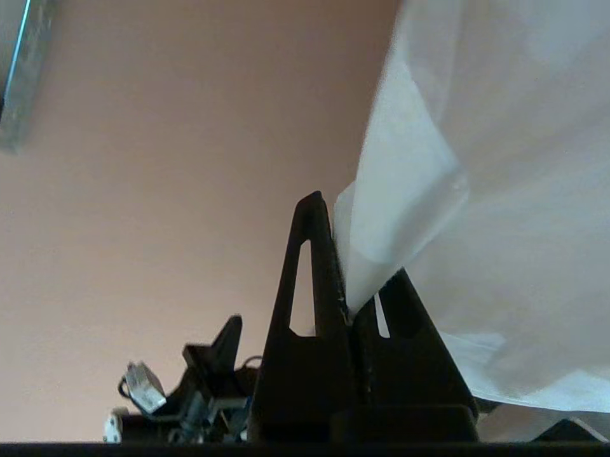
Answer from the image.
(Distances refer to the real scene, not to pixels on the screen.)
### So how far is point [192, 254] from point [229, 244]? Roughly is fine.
10 cm

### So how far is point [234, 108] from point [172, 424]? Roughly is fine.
70 cm

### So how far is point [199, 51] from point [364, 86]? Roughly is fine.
42 cm

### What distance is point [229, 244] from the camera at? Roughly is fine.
108 cm

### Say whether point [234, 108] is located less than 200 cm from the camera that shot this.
yes

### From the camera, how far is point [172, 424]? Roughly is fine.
48 cm

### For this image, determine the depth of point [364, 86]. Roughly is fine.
106 cm

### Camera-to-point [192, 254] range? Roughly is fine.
106 cm

